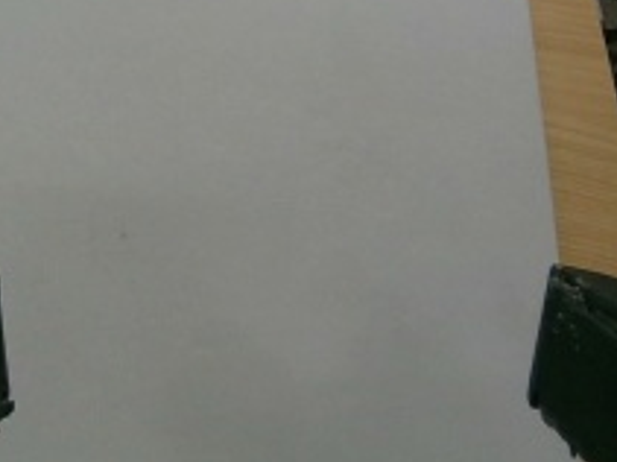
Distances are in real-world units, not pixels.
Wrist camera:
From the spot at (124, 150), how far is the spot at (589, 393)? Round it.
Going straight from the spot at (124, 150) to the spot at (589, 393) covers 14 centimeters.
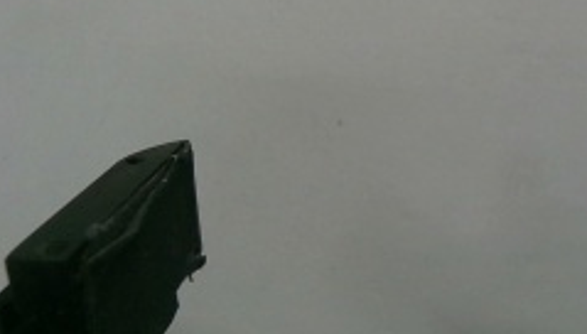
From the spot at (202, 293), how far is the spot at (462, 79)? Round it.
Going straight from the spot at (202, 293) to the spot at (462, 79) covers 11 centimeters.
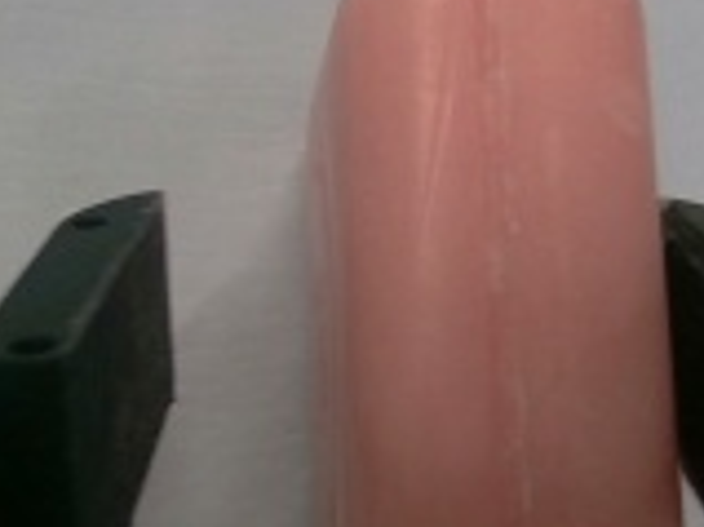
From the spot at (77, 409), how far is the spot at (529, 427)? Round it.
Going straight from the spot at (77, 409) to the spot at (529, 427) covers 4 centimeters.
